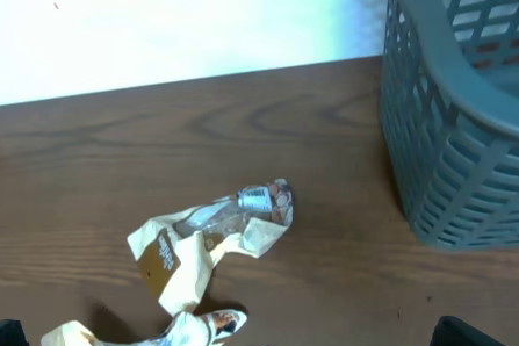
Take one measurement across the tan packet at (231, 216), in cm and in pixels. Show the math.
True size ≈ 21.8 cm
Edges: (148, 282), (279, 179)
Size in the image = √((279 − 148)² + (282 − 179)²) = 167 px
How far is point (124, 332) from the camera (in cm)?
46.5
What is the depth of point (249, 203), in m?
0.467
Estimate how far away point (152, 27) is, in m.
0.551
